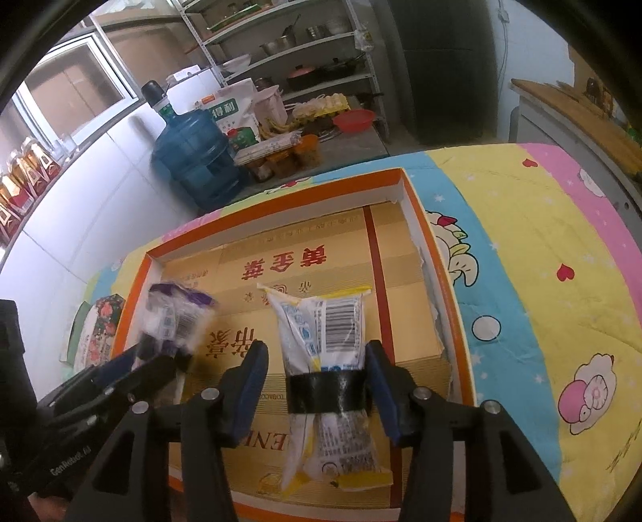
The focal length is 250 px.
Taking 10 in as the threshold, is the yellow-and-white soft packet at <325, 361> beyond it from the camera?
no
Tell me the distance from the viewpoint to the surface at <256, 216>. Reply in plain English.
The camera is separated from the surface at <256, 216> by 8.5 in.
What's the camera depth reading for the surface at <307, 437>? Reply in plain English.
Relative to the camera, the surface at <307, 437> sits at a depth of 3.8 in.
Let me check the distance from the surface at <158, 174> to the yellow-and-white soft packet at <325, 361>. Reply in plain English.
As the crow flies, the surface at <158, 174> to the yellow-and-white soft packet at <325, 361> is 39.1 in.
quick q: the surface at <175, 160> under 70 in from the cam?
yes
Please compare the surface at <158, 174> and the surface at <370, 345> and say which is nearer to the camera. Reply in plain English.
Comparing how far the surface at <158, 174> and the surface at <370, 345> are from the camera, the nearer is the surface at <370, 345>.
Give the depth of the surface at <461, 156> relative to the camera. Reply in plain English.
The surface at <461, 156> has a depth from the camera of 8.1 in.
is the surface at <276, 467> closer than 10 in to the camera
yes
